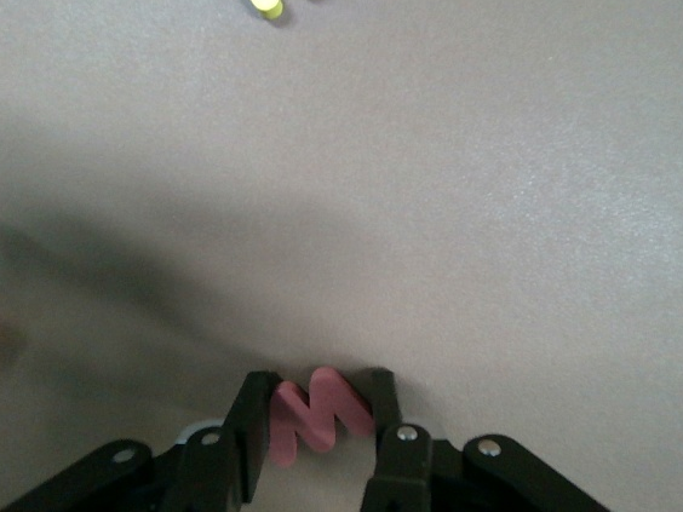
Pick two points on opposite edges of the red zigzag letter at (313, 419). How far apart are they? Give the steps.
Real size ≈ 2.1 cm
Edge pixels: (303, 390), (326, 452)
Size in pixels = √((326 - 303)² + (452 - 390)²) = 66 px
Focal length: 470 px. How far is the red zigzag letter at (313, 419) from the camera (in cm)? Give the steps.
Distance from the camera = focal length · real size / size in pixels = 470 · 2.1 / 66 = 15.0 cm
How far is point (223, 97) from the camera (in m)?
0.16
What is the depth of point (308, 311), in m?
0.16
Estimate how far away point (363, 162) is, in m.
0.16
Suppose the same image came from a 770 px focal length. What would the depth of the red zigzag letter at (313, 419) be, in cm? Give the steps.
Distance from the camera = focal length · real size / size in pixels = 770 · 2.1 / 66 = 24.5 cm
